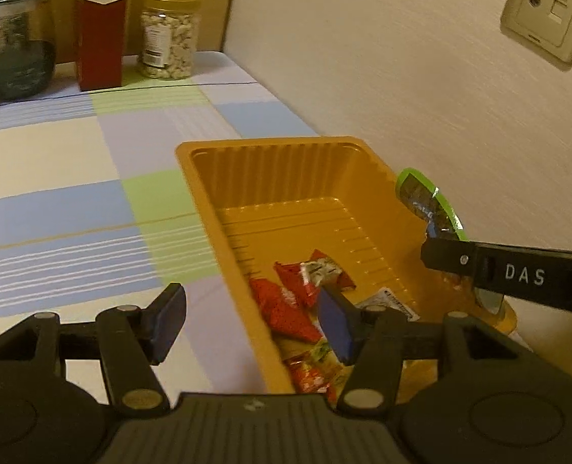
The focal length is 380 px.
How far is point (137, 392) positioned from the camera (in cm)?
6.3

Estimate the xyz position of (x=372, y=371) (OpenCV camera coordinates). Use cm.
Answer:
(1.8, 2.9, 7.4)

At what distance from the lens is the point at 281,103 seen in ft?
1.901

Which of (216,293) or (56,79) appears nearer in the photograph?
(216,293)

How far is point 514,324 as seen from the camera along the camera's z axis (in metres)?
0.257

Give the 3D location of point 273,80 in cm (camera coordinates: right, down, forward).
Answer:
(-1.8, -25.3, 59.6)

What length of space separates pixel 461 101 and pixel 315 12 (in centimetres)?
26.0

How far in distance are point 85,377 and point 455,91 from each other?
16.44 inches

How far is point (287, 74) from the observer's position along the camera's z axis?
56.4cm

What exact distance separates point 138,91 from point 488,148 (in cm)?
47.6

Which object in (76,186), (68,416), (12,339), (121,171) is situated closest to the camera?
(68,416)

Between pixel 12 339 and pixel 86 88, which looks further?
pixel 86 88

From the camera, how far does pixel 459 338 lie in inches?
3.29

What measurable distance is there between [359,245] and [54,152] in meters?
0.354

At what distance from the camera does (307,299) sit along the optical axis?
28.9cm

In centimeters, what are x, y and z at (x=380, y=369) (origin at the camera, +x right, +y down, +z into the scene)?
(2.0, 2.9, 7.4)

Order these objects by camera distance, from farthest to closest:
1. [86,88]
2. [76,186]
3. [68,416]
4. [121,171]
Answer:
1. [86,88]
2. [121,171]
3. [76,186]
4. [68,416]

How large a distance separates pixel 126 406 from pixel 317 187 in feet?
1.200

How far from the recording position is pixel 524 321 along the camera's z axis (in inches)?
13.22

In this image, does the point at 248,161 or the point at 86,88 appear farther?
the point at 86,88

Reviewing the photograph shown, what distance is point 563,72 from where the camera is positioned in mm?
246

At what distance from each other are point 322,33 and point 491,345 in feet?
1.639

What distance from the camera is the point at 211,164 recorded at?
1.108 feet
